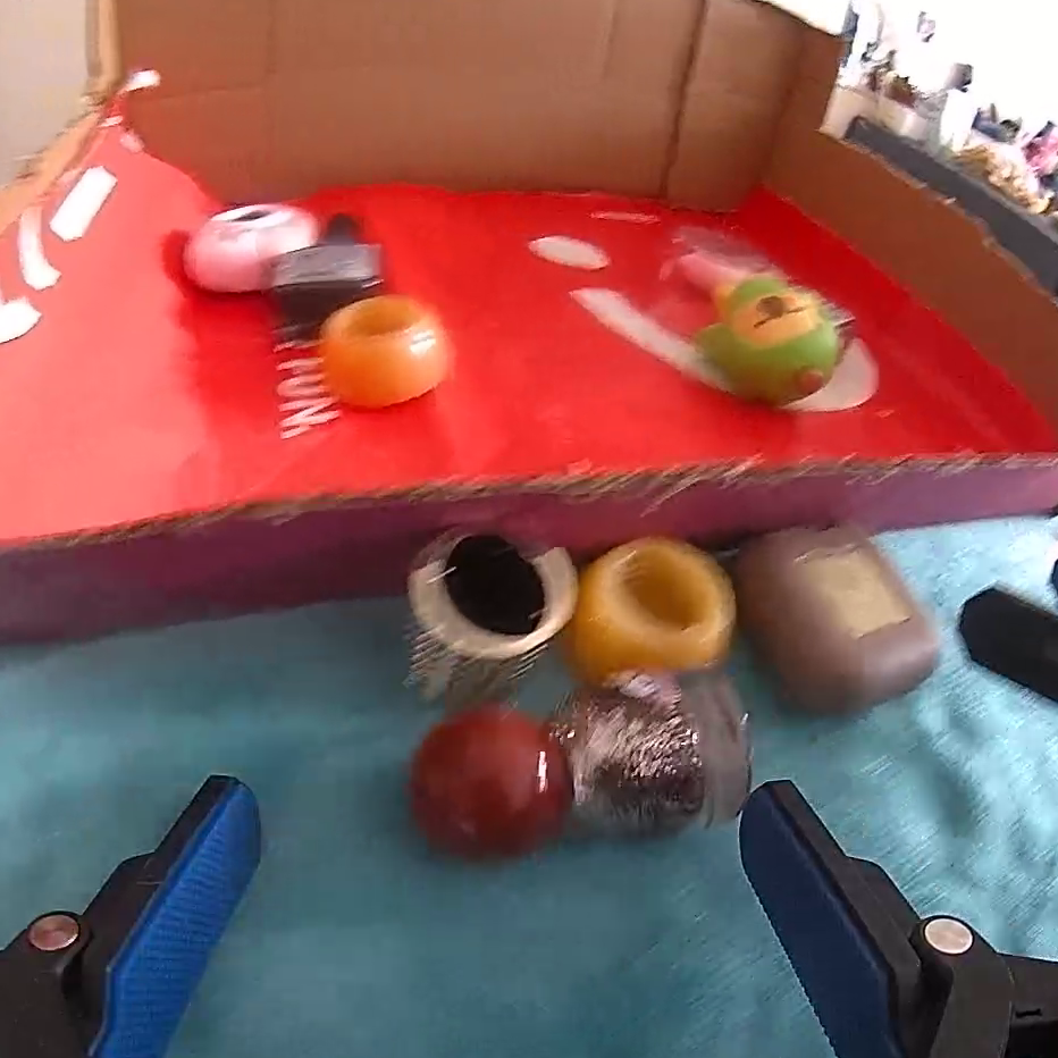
How far is the smooth brown rounded case near (836, 614) from the round red cap near (489, 784)?

approx. 9.0 cm

closer one? the smooth brown rounded case near (836, 614) / the glitter bottle near (648, 762)

the glitter bottle

Depth reading at the round red cap near (489, 784)?

approx. 10.3 cm

What's the minimum gripper opening that fits around the round red cap near (489, 784)?

approx. 2.5 cm

